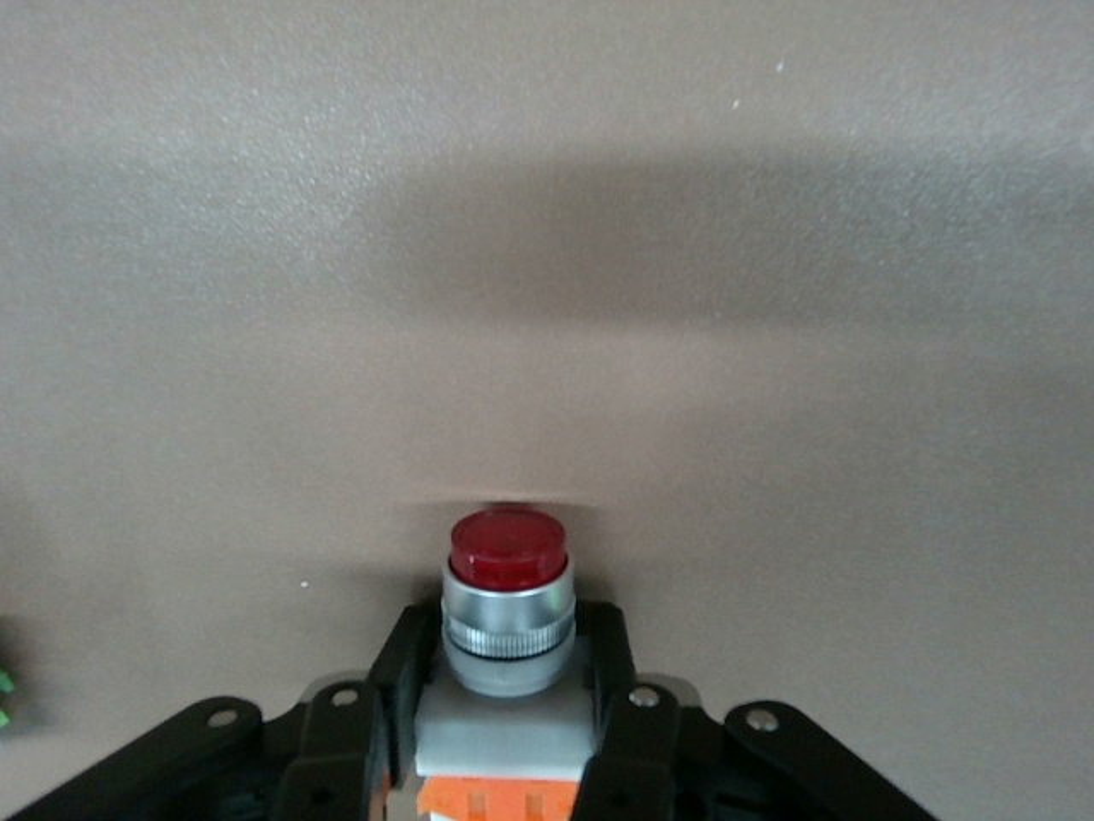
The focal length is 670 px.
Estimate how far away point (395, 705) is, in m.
0.124
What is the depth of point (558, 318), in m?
0.136
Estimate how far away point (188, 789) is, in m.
0.097
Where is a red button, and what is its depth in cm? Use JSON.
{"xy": [506, 548], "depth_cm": 13.2}
